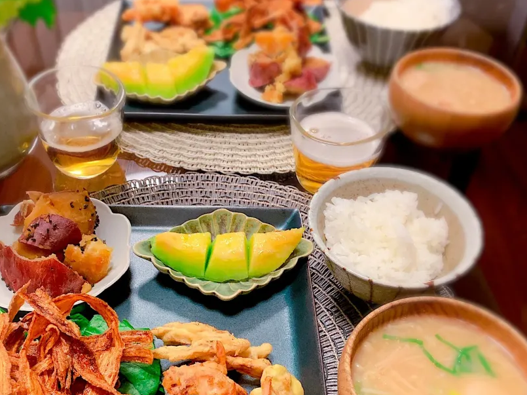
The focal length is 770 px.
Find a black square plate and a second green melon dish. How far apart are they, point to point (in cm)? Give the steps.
Black square plate: pixel (205, 99), depth ≈ 81.8 cm
Second green melon dish: pixel (225, 252), depth ≈ 62.2 cm
Gap across the image ≈ 15.9 cm
Depth gap = 81.8 - 62.2 = 19.6 cm
Straight-line distance = √(gap across the image² + depth gap²) = √(15.9² + 19.6²) = 25.2 cm
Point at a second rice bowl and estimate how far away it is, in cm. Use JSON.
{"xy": [427, 204], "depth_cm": 63.9}
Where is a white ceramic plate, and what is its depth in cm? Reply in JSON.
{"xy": [10, 234], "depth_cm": 63.8}
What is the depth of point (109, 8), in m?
0.978
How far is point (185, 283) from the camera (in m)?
0.627
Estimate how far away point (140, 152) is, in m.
0.768
